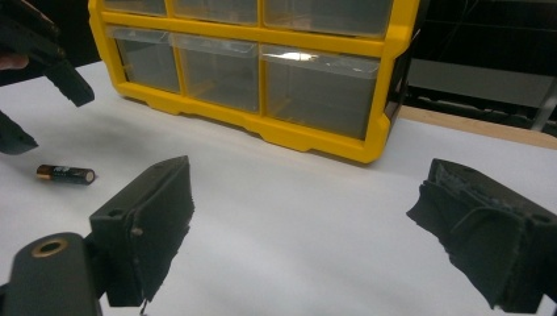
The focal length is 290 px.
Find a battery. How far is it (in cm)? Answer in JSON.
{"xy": [66, 174], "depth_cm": 25.7}
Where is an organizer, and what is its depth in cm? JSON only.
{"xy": [315, 138], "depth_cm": 29.4}
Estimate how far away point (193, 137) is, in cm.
33.6
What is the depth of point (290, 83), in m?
0.294
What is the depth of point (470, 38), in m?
1.461
